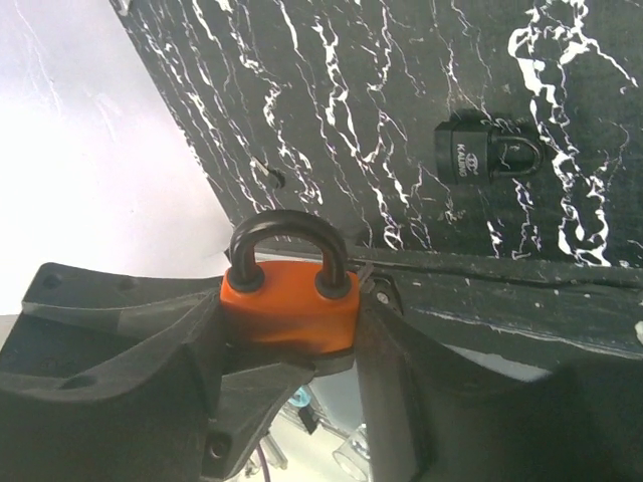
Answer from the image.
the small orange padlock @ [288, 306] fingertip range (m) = 0.021
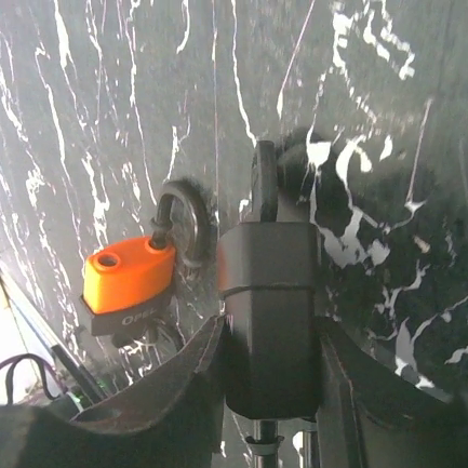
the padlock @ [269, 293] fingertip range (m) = 0.026
